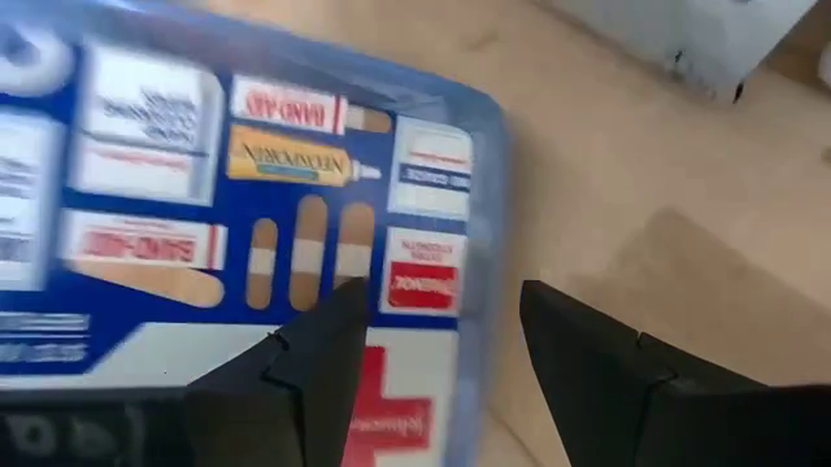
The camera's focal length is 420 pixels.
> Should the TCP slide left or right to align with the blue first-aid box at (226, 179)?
left
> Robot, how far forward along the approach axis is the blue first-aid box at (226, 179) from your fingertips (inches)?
around 0.3 inches
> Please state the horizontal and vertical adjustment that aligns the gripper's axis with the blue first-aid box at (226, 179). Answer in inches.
left: 2.3 inches, then up: 1.2 inches
